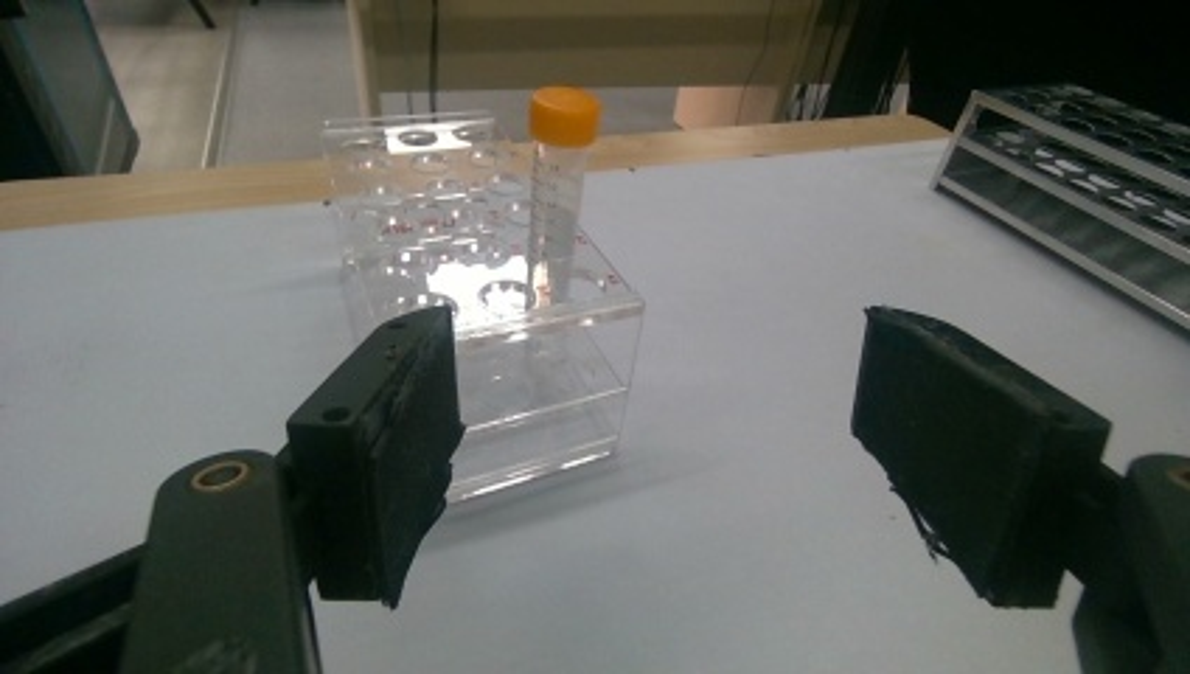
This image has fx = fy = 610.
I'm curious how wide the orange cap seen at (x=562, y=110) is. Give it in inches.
0.8 in
